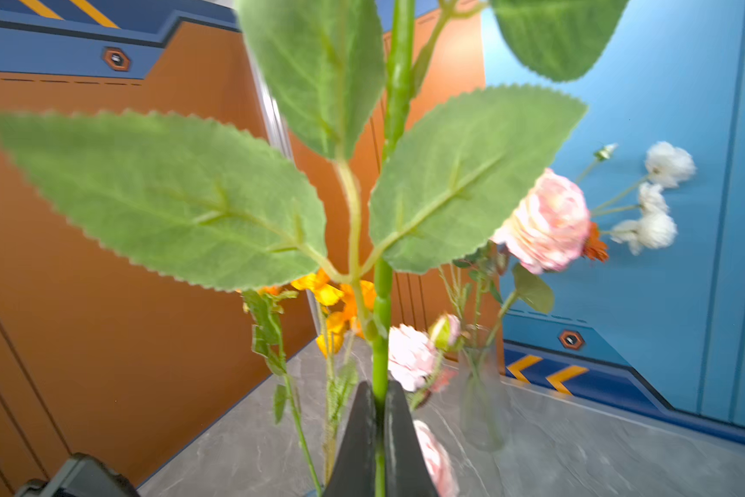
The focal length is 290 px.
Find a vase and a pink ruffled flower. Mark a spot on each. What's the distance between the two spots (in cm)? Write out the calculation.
Vase: at (486, 402), depth ≈ 52.4 cm
Pink ruffled flower: at (543, 232), depth ≈ 20.7 cm
Gap across the image ≈ 30.1 cm
Depth gap = 52.4 - 20.7 = 31.7 cm
Distance = sqrt(gap across the image^2 + depth gap^2) = sqrt(30.1^2 + 31.7^2) = 43.7 cm
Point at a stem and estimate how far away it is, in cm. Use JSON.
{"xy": [629, 187], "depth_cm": 47.5}
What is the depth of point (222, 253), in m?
0.07
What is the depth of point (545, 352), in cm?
63.7
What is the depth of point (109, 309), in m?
0.60
